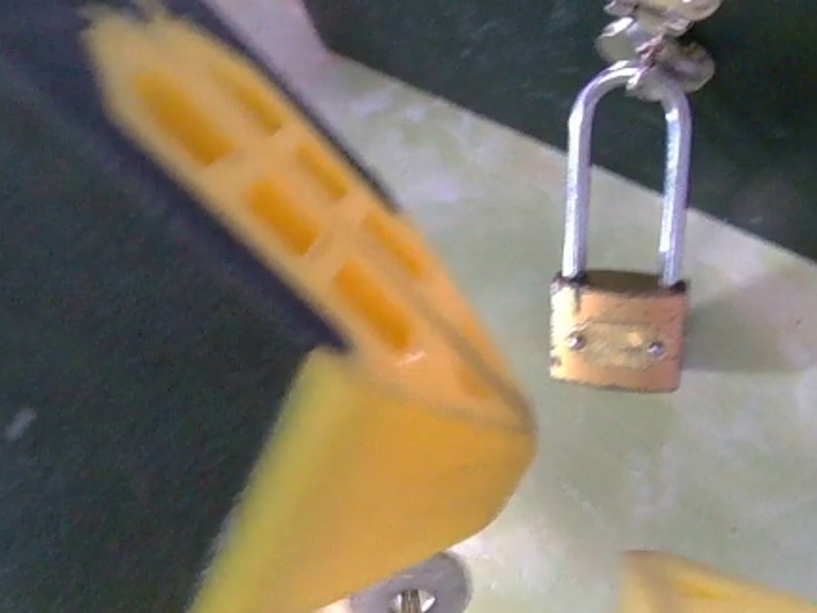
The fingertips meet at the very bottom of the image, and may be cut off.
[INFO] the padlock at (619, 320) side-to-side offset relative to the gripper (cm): right: 4
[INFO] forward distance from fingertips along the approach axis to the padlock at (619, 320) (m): 0.08
